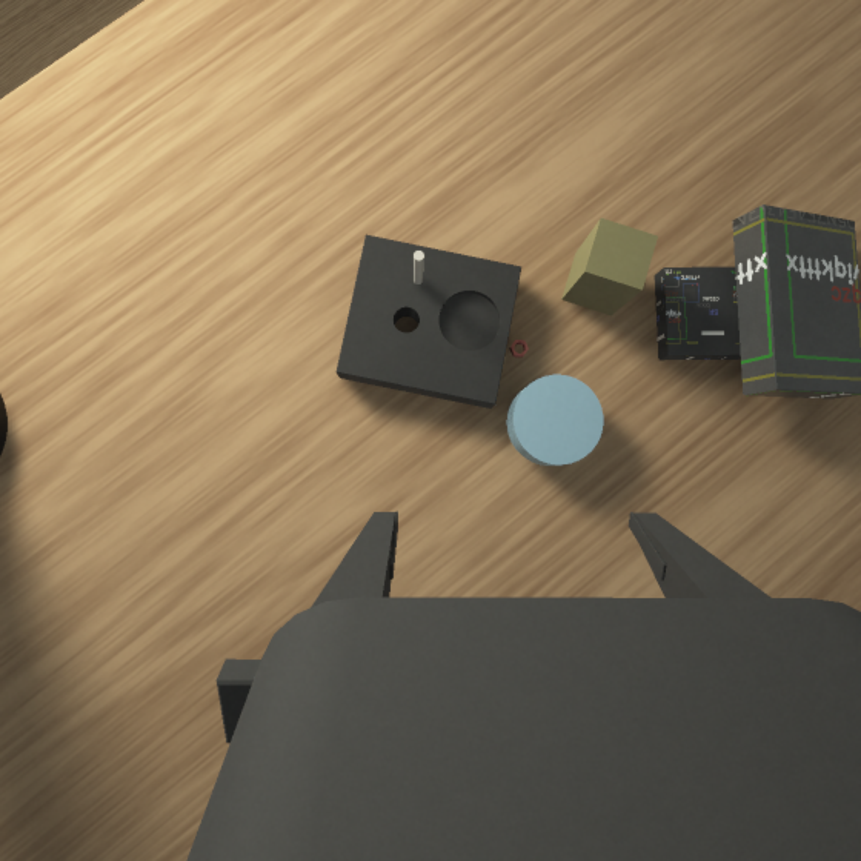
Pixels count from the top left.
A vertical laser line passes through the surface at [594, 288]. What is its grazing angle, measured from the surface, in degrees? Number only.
0
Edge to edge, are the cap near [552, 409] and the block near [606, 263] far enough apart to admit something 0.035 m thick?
yes
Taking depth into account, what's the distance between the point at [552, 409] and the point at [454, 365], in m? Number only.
0.061
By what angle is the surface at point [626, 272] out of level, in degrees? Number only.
0
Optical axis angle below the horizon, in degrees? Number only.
85
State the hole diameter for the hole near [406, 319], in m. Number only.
0.015
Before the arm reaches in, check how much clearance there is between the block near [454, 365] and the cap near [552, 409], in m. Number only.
0.011
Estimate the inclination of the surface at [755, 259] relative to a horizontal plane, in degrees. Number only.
73
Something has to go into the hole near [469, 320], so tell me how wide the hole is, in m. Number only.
0.035
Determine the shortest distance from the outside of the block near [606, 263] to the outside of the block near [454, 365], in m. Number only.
0.030
